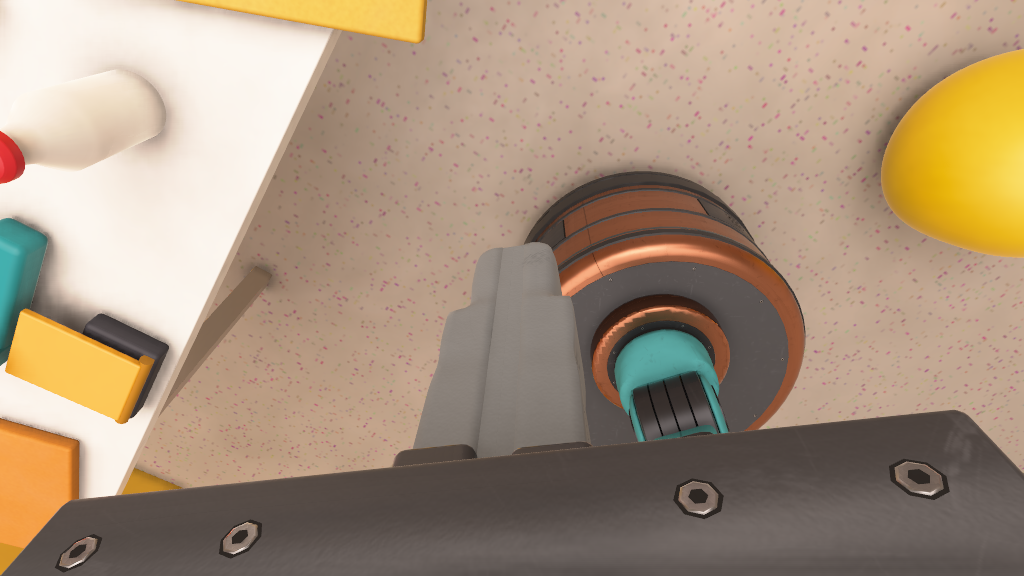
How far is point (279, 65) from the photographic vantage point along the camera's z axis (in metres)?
0.537

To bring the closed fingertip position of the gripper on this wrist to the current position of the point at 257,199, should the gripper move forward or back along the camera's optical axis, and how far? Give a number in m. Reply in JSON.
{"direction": "forward", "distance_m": 0.470}

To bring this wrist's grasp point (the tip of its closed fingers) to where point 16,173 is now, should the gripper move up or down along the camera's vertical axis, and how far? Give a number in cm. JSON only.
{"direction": "up", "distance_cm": 8.3}

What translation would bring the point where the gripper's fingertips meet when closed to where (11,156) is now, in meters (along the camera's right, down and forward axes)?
(-0.371, -0.094, 0.258)

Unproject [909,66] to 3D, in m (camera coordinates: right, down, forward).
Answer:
(0.880, -0.490, 1.234)

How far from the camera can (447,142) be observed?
135.7 centimetres

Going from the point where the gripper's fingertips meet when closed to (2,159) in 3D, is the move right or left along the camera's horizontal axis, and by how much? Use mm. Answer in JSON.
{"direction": "left", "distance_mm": 374}

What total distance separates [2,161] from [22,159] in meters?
0.013

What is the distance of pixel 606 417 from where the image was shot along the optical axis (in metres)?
1.201

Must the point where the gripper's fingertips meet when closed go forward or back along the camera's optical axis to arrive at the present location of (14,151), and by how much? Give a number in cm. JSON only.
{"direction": "forward", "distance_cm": 26.0}

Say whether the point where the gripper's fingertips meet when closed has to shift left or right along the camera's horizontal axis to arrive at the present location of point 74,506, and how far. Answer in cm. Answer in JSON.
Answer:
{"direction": "left", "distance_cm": 5.9}

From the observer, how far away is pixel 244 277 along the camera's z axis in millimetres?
1571

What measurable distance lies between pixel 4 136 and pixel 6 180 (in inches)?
1.29

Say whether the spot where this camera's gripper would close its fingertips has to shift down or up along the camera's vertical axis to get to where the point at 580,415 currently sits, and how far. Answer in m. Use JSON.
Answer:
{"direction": "down", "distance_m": 0.023}

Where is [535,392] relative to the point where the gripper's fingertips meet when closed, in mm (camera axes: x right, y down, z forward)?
(2, 20, -59)

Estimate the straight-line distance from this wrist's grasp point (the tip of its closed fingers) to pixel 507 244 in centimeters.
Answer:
134.2

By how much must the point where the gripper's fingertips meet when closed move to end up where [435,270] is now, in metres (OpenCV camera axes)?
(-0.213, -0.045, 1.385)

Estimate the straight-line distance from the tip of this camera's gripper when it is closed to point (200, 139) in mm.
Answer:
554

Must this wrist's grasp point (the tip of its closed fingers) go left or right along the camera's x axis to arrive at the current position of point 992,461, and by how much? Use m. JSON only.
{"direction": "right", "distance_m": 0.044}

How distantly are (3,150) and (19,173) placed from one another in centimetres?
2.1
